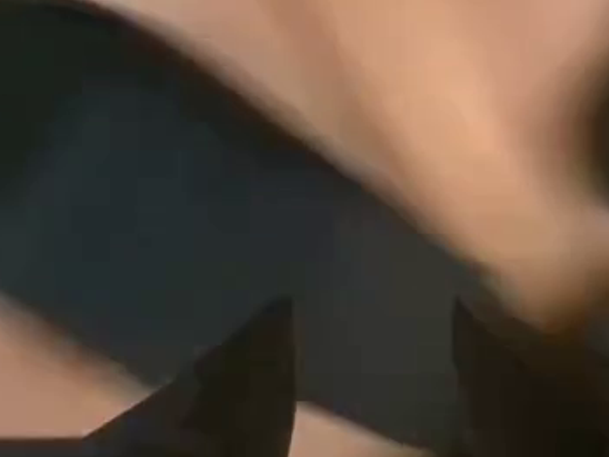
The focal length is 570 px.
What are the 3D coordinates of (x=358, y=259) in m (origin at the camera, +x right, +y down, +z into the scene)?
(0.022, 0.012, 0.230)

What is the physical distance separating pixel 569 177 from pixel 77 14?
21.0 cm

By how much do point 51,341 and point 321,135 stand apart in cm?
12.5

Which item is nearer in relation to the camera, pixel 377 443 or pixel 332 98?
pixel 332 98

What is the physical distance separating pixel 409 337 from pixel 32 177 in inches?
6.27

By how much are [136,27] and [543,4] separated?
162 millimetres

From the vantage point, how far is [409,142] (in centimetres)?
22.8

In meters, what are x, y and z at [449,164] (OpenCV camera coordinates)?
(0.061, -0.027, 0.235)

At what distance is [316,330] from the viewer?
0.23 meters

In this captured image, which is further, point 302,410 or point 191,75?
point 302,410

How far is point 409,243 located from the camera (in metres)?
0.24

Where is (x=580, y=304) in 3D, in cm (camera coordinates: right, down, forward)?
(13.3, 3.7, 26.8)

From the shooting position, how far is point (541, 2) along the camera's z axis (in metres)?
0.23

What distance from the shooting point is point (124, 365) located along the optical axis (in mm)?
214

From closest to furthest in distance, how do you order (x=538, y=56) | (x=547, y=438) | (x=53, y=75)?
(x=547, y=438), (x=53, y=75), (x=538, y=56)

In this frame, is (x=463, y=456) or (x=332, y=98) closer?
(x=332, y=98)

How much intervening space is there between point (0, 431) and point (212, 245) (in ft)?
0.34

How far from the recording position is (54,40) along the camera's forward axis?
18.5 centimetres

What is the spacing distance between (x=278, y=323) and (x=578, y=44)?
0.696 feet

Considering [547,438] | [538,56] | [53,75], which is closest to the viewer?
[547,438]

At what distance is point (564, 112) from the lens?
0.24m

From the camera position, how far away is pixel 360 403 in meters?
0.25

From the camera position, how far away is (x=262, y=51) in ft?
0.68
